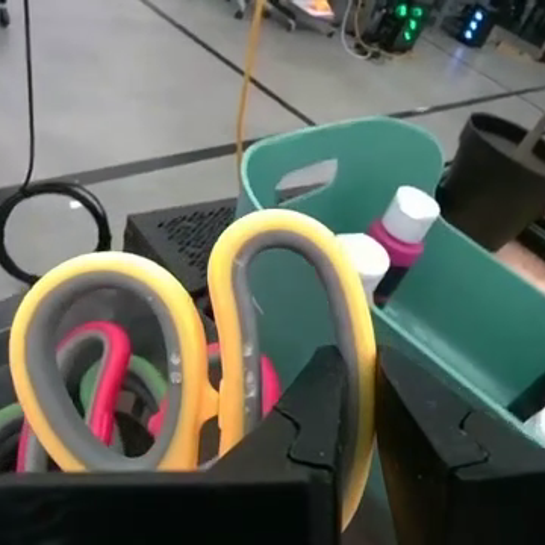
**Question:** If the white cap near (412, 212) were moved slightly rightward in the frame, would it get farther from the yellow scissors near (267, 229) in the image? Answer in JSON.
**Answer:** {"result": "yes"}

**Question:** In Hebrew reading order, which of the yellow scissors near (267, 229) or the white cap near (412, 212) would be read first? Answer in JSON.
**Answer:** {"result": "the white cap"}

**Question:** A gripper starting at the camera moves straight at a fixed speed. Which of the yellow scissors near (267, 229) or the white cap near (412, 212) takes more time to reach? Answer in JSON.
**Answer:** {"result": "the white cap"}

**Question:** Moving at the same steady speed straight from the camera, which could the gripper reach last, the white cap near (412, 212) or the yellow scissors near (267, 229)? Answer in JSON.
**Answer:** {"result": "the white cap"}

